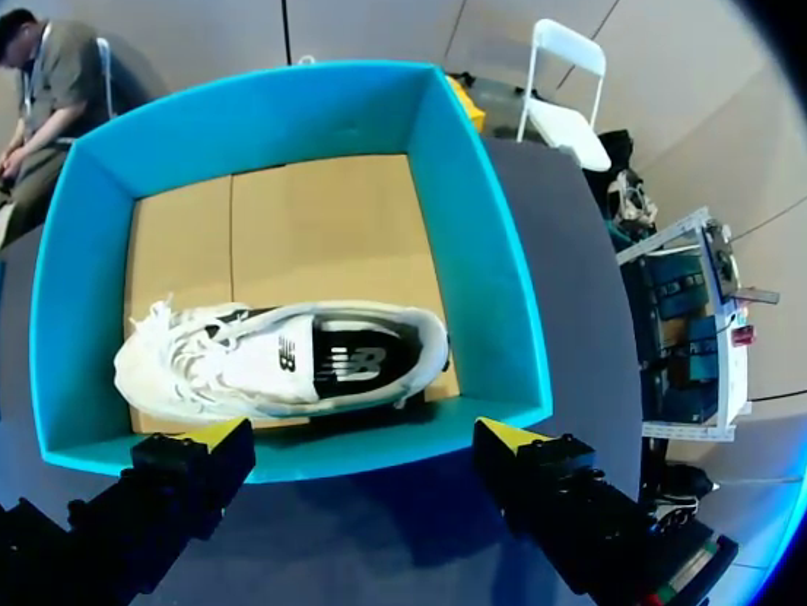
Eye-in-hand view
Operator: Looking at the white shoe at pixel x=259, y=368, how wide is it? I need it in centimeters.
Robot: 7.6 centimeters.
